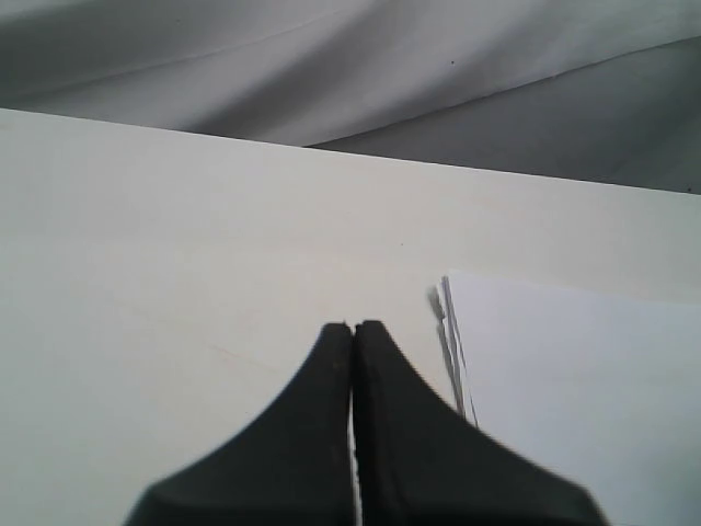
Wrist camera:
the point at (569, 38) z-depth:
83 centimeters
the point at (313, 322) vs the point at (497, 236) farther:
The point at (497, 236)
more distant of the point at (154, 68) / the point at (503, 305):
The point at (154, 68)
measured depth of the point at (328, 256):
47 centimeters
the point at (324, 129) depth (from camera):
91 centimeters
